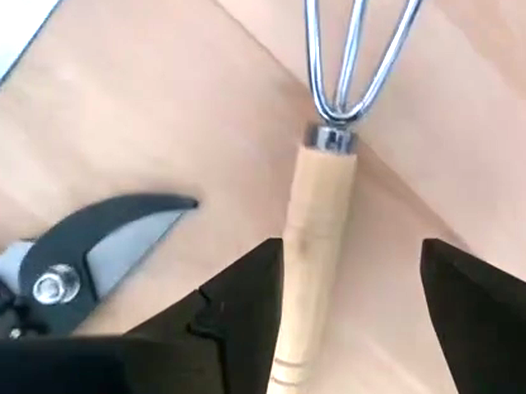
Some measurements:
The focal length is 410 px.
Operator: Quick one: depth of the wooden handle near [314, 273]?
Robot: 11.9 cm
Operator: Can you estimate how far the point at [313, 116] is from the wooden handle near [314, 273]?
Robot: 4.9 cm
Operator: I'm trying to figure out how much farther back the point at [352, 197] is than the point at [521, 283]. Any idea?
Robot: 6.1 cm
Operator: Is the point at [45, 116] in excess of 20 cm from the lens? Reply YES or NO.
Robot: NO
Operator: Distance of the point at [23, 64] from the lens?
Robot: 13.9 cm
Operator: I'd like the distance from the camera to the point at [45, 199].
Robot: 14.5 cm
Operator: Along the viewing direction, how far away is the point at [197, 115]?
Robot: 13.4 cm
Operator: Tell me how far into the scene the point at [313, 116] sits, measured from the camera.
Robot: 12.9 cm
